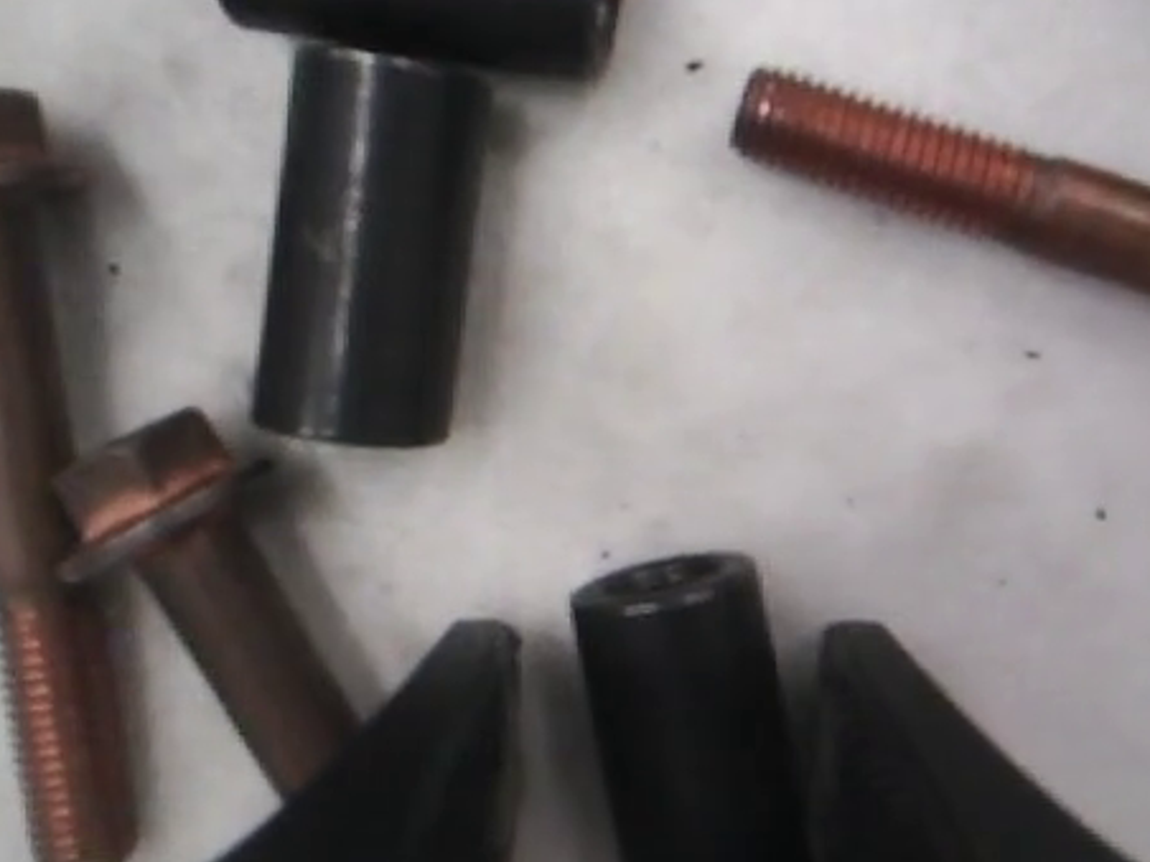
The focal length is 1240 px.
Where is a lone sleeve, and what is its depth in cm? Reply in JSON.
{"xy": [695, 761], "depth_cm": 11.0}
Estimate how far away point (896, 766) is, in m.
0.091
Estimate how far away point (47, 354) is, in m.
0.118
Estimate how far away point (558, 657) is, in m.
0.125
